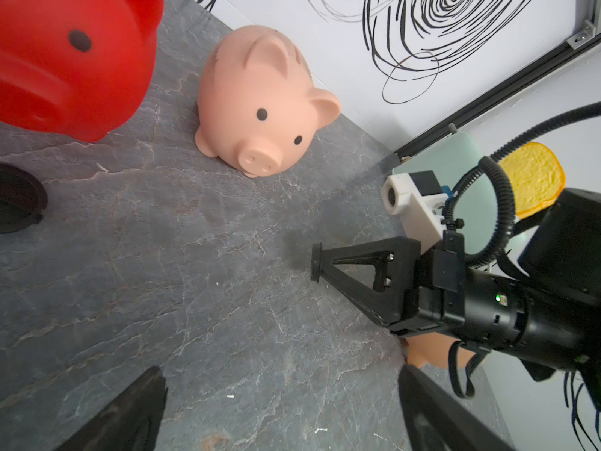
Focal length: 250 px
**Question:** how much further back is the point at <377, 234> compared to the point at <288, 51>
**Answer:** My estimate is 0.260 m.

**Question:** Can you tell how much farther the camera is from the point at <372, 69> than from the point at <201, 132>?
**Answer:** 0.312 m, approximately.

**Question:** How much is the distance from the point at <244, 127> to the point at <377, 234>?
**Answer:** Looks like 0.321 m.

